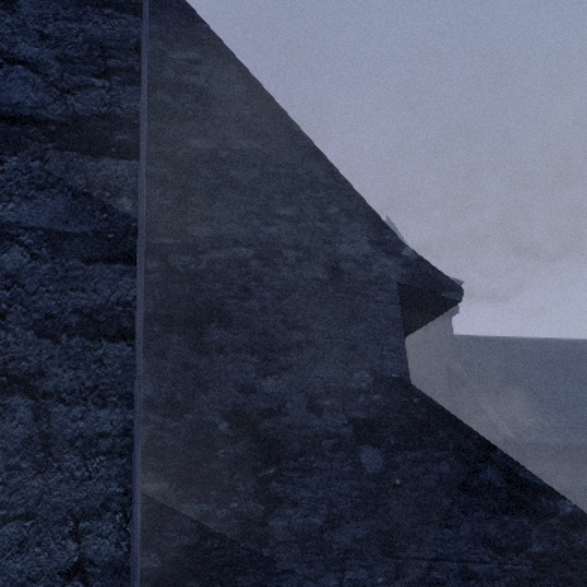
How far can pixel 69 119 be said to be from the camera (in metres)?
1.79

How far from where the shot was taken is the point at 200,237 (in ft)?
14.9

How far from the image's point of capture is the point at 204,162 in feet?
16.1

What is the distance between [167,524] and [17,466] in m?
2.51

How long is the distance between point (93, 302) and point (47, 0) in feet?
4.45

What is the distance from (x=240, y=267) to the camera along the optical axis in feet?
14.8

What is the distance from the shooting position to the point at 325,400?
4192 millimetres

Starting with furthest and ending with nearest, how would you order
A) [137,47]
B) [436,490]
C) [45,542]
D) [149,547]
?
[436,490] → [149,547] → [137,47] → [45,542]

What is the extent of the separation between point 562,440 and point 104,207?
22331 millimetres

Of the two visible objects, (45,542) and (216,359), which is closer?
(45,542)

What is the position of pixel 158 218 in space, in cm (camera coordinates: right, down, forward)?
(-129, -69, 450)

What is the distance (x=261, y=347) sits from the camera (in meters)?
4.23

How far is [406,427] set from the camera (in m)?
4.09

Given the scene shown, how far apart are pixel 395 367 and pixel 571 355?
1035 inches

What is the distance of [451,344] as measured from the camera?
24.1 metres

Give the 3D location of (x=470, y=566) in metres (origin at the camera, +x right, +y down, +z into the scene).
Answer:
(1.30, 2.05, 3.57)

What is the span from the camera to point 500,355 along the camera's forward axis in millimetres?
25622

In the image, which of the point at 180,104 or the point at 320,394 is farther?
the point at 180,104

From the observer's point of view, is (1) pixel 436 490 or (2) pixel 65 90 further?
(1) pixel 436 490

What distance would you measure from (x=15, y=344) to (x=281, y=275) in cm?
329

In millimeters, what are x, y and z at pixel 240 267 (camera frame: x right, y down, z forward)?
(-513, -222, 4507)

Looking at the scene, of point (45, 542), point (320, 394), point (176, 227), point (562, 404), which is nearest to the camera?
point (45, 542)

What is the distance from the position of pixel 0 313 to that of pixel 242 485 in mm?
2763
